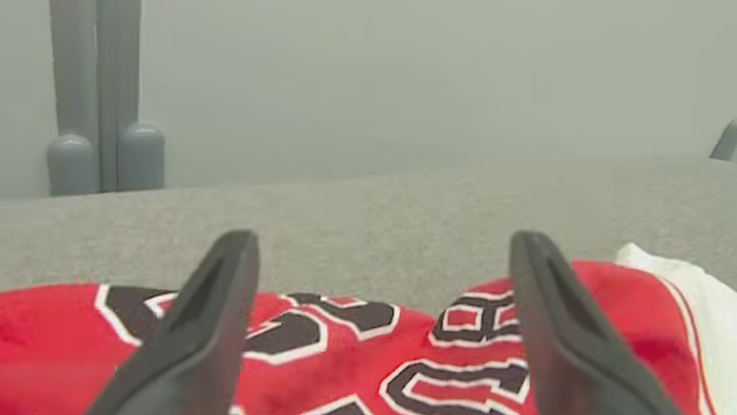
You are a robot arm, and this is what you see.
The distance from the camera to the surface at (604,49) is 82.5 centimetres.
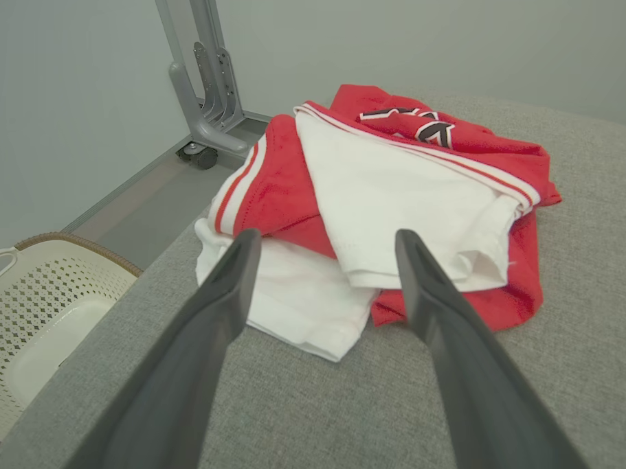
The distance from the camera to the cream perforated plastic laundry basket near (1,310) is 49.1 centimetres.
